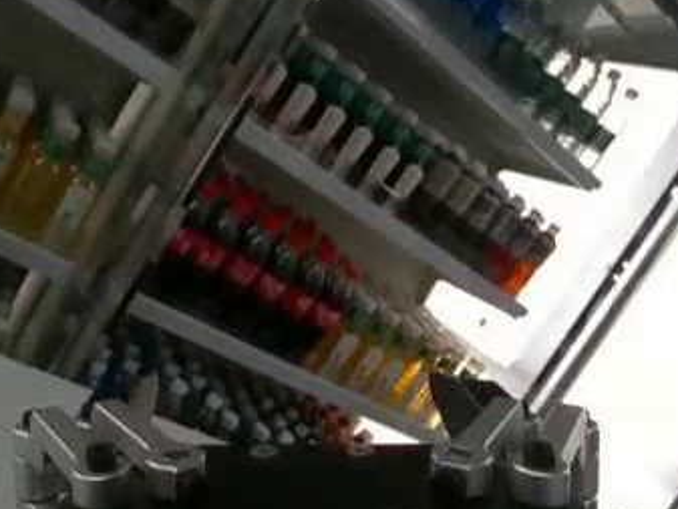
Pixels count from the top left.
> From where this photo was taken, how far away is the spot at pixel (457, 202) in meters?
1.42 m
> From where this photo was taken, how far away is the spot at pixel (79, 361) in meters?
0.97 m
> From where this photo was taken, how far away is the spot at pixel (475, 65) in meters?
1.37 m
